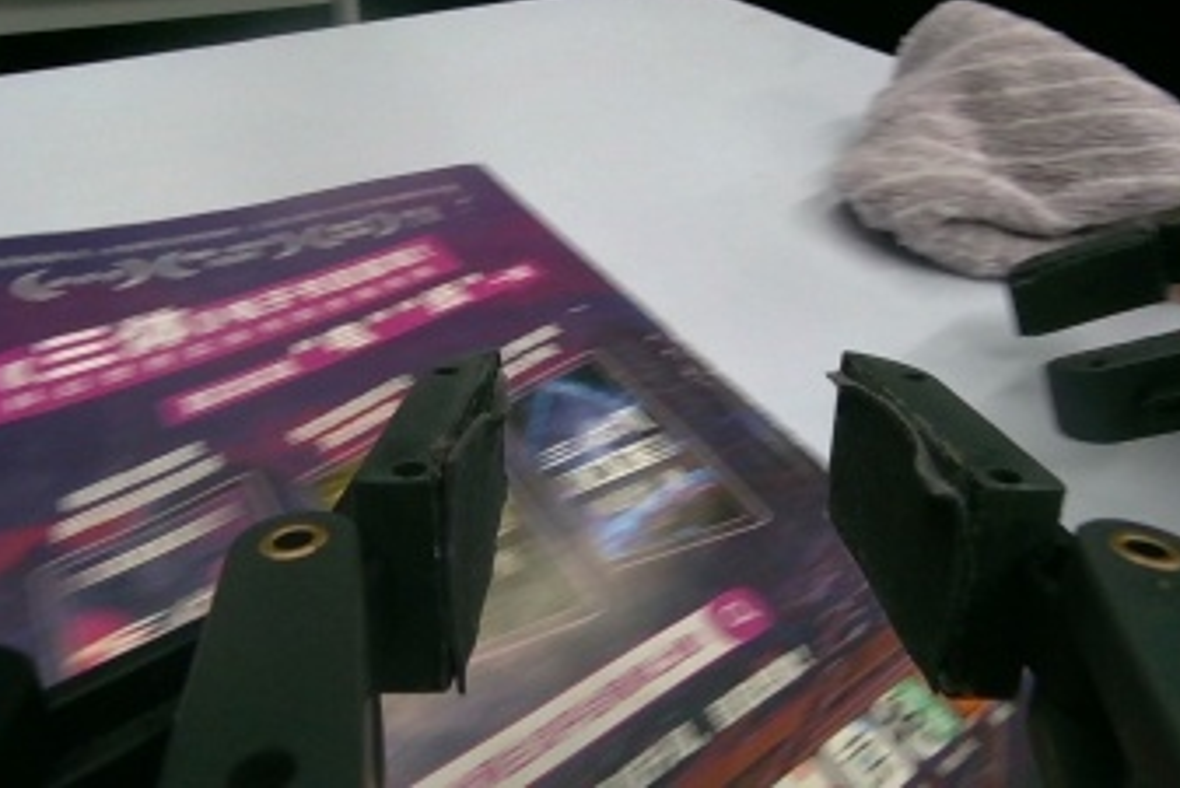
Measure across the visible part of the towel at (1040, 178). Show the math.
Actual span: about 9.4 cm
Edges: (992, 275), (1100, 58)
Apparent span = sqrt((1100 - 992)^2 + (275 - 58)^2) = 242 px
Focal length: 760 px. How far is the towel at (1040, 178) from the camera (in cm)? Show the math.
Distance = focal length * actual span / apparent span = 760 * 9.4 / 242 = 29.5 cm
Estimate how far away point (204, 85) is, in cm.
34.6
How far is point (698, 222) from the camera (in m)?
0.30
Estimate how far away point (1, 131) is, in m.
0.29
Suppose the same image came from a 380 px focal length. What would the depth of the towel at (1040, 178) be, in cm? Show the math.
Distance = focal length * actual span / apparent span = 380 * 9.4 / 242 = 14.8 cm
